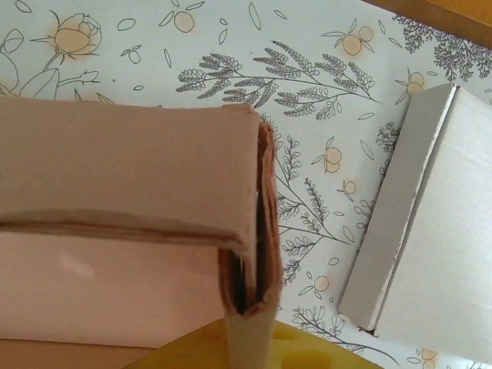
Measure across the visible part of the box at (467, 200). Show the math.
True size ~ 13.0 cm
Edges: (431, 349), (491, 107)
Size in the image = sqrt((491 - 431)**2 + (349 - 107)**2) = 249 px
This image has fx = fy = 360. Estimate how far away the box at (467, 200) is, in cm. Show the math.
Depth = focal length * true size / size in the image = 360 * 13.0 / 249 = 18.8 cm
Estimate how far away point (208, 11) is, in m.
0.165
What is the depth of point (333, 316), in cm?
19.9
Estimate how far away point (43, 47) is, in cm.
14.6
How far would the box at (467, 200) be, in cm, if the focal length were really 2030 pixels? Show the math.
Depth = focal length * true size / size in the image = 2030 * 13.0 / 249 = 106.0 cm
